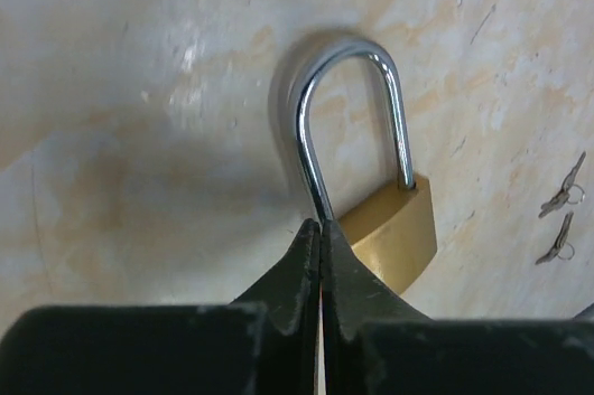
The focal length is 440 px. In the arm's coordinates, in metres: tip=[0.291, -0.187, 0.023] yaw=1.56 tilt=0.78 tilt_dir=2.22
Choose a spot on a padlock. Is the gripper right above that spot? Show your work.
Padlock: at (389, 231)
Spot straight below the gripper: (301, 218)
Offset right in the image ≈ 0.031 m
Offset up in the image ≈ -0.010 m
Image right, in the arm's axes = (cos(yaw), sin(yaw)) = (cos(1.56), sin(1.56)) = (0.011, 1.000)
Image up, in the arm's axes = (-sin(yaw), cos(yaw)) = (-1.000, 0.011)
Move = offset right × image right + offset up × image up = 0.031 × (0.011, 1.000) + (-0.010) × (-1.000, 0.011) = (0.010, 0.031) m
New position = tip + move = (0.291, -0.187) + (0.010, 0.031) = (0.301, -0.156) m
Length of the move = √(0.010² + 0.031²) = 0.033 m
Lined up (within 0.02 m)? 0.033 ≥ 0.02, so no
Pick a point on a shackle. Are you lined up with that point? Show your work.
Shackle: at (350, 46)
Spot straight below the gripper: (301, 218)
Offset right in the image ≈ 0.016 m
Offset up in the image ≈ 0.060 m
Image right, in the arm's axes = (cos(yaw), sin(yaw)) = (cos(1.56), sin(1.56)) = (0.011, 1.000)
Image up, in the arm's axes = (-sin(yaw), cos(yaw)) = (-1.000, 0.011)
Move = offset right × image right + offset up × image up = 0.016 × (0.011, 1.000) + 0.060 × (-1.000, 0.011) = (-0.060, 0.017) m
New position = tip + move = (0.291, -0.187) + (-0.060, 0.017) = (0.231, -0.170) m
Length of the move = √((-0.060)² + 0.017²) = 0.062 m
Lined up (within 0.02 m)? 0.062 ≥ 0.02, so no
